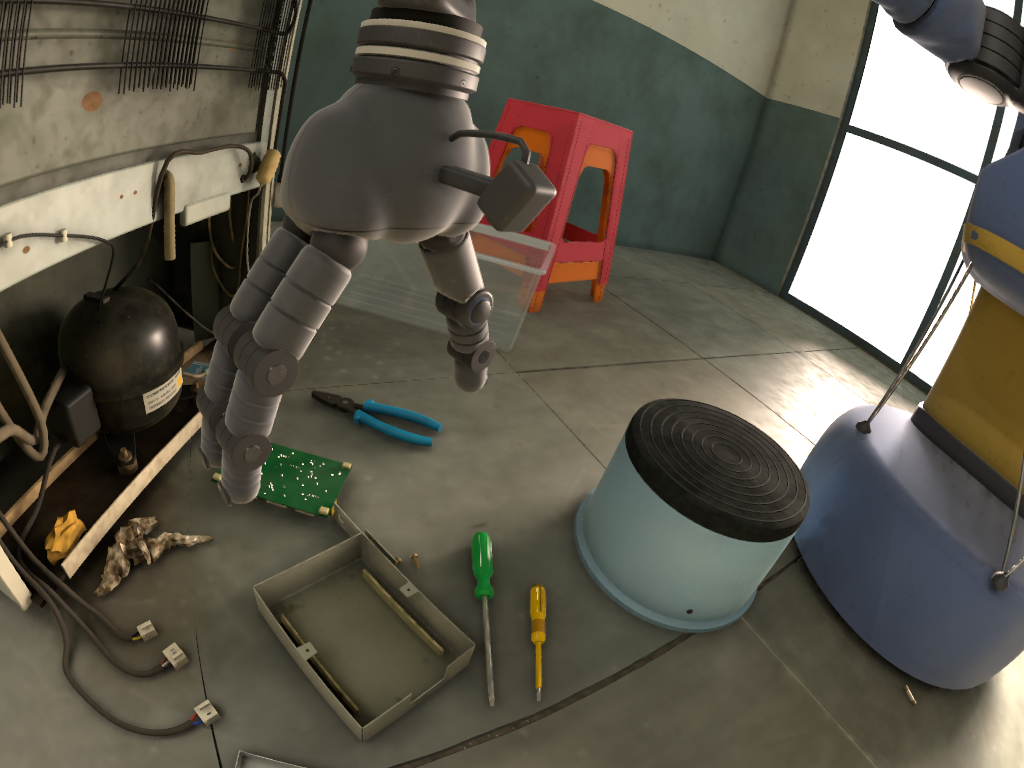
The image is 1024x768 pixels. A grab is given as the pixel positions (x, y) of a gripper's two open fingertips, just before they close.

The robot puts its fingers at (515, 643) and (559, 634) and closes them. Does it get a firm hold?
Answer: Yes

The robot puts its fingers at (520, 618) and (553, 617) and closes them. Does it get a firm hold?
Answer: Yes

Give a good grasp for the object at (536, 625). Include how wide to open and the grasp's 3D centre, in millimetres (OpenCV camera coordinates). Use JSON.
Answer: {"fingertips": [[519, 639], [552, 643]], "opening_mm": 35, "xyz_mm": [24, 260, 454]}

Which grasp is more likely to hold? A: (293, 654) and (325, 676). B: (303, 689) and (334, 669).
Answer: B

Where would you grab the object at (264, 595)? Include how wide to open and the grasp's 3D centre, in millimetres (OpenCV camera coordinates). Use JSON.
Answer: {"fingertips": [[292, 675], [325, 655]], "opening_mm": 37, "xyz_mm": [-179, 248, 363]}

